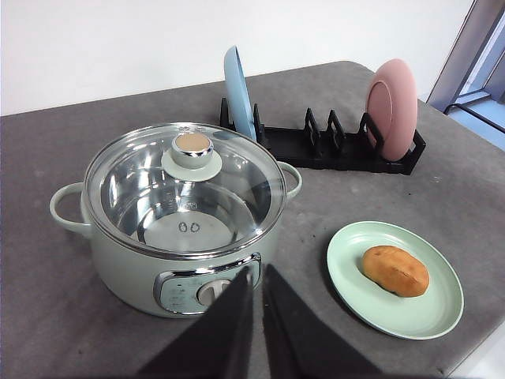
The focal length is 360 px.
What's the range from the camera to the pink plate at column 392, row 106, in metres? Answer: 0.657
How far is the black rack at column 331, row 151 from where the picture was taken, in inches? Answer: 29.4
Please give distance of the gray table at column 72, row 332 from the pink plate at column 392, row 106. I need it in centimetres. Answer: 60.7
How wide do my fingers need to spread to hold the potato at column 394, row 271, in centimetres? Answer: 6.3
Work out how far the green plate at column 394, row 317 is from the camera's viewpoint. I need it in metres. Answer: 0.500
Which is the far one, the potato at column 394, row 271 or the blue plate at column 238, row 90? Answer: blue plate
